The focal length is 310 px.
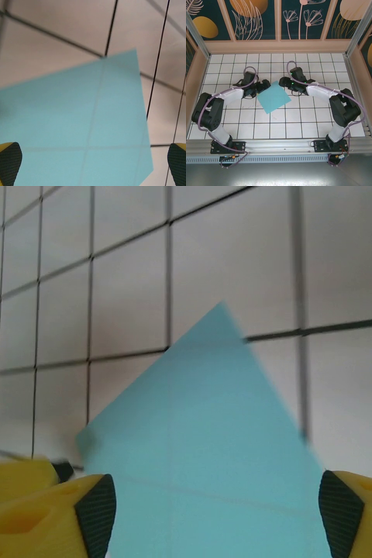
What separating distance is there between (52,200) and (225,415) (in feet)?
1.059

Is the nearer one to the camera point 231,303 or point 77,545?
point 77,545

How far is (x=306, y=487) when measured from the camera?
0.526ft

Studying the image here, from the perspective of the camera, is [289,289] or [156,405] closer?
[289,289]

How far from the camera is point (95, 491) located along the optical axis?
82mm

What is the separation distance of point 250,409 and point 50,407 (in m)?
0.233

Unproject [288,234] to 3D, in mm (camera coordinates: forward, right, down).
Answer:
(177, 60, -81)

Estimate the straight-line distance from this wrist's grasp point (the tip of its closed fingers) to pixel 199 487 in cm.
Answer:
12.0

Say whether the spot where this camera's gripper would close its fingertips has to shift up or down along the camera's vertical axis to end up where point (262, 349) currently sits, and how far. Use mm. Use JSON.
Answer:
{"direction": "up", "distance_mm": 49}

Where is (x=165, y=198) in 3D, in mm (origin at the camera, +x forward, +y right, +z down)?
(243, -16, -137)

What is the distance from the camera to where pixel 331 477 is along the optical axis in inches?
3.20

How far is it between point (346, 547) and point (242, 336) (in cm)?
13.6

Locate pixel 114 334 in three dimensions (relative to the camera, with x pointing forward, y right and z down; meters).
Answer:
(0.272, -0.062, -0.033)

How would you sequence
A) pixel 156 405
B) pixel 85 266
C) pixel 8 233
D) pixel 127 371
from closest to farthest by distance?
pixel 156 405 → pixel 127 371 → pixel 85 266 → pixel 8 233

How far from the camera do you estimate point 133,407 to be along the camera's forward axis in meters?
0.250

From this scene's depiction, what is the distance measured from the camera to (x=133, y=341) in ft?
0.837

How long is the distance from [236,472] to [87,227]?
0.270m

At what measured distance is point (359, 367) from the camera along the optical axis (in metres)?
0.148

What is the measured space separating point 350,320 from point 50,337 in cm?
29.8

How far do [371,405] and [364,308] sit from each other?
0.161ft

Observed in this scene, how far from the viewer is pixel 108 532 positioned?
3.59 inches

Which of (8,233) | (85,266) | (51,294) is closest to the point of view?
(85,266)

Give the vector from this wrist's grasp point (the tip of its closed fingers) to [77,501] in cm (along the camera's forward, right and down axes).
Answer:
(-1.8, -3.5, -0.5)

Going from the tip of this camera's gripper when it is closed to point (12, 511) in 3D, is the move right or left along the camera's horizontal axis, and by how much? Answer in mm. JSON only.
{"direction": "left", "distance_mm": 49}

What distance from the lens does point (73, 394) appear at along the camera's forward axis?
1.000 feet

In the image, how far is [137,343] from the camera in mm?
253

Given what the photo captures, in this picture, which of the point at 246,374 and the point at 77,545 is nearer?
the point at 77,545
